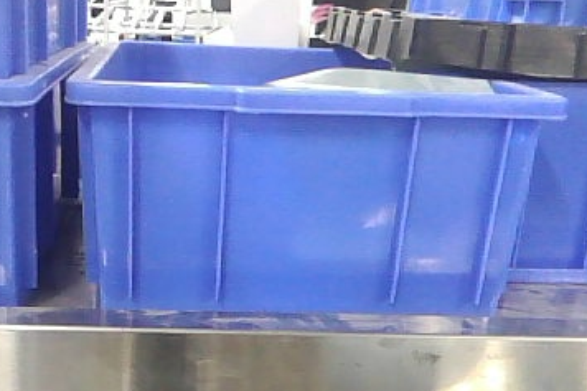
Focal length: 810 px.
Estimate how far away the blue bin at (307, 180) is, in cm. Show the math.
True size ≈ 32.4 cm
Edges: (82, 174), (527, 186)
Size in the image = sqrt((527 - 82)^2 + (186 - 174)^2) = 445 px
Distance = focal length * true size / size in the image = 810 * 32.4 / 445 = 59.0 cm
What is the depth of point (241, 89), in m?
0.553
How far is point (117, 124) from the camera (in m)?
0.571
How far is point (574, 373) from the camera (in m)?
0.579
